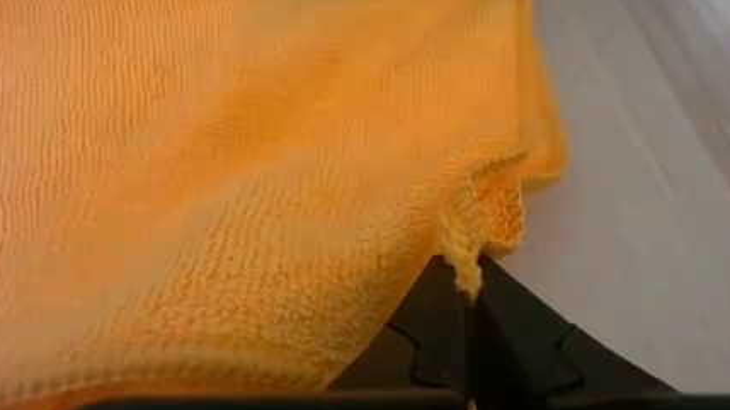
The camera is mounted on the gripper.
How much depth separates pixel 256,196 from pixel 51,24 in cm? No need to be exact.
4
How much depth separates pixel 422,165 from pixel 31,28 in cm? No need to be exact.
4
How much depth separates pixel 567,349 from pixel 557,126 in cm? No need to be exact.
11
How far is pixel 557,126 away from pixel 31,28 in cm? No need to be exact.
17
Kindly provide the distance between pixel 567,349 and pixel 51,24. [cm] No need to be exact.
19
